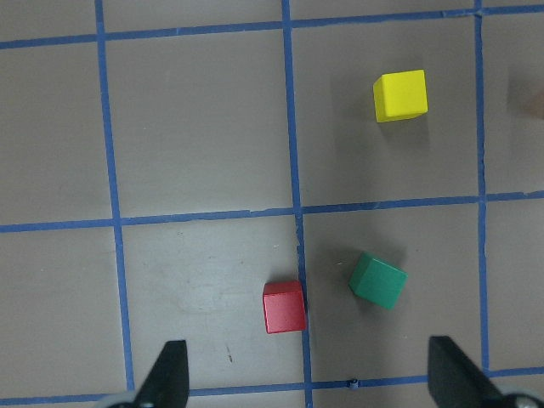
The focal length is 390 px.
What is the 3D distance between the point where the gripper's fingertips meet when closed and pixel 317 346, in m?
0.395

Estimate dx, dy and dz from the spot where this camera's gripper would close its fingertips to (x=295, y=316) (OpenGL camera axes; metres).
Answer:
(0.013, -0.076, -0.312)

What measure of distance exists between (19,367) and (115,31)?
1.528 ft

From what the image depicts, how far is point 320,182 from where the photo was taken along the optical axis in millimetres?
514

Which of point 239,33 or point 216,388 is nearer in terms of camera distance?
point 239,33

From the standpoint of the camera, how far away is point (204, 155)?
0.512 m

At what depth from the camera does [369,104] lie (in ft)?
1.664

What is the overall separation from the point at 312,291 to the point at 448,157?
9.79 inches

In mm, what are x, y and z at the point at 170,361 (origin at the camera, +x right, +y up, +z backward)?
(-34, -51, -128)

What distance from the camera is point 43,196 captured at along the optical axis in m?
0.516

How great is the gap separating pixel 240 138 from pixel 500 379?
47.6cm

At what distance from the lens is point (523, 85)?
19.88 inches

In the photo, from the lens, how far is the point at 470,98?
0.506 metres

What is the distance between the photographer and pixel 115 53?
504 mm

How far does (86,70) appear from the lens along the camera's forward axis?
0.505 meters

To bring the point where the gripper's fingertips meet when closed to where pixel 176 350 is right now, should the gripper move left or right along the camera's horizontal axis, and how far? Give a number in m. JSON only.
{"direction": "left", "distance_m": 0.046}

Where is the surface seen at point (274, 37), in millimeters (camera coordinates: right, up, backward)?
(0, 214, -502)

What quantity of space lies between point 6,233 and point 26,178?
0.079 metres

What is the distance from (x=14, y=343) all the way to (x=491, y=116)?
0.699m

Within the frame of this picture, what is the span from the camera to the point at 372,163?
51.2 centimetres

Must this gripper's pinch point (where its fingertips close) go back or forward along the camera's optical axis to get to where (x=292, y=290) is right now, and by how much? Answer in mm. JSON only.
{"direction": "forward", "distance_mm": 319}

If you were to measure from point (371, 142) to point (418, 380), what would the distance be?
0.326 m

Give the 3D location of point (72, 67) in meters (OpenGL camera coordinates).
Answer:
(-0.259, 0.177, -0.505)
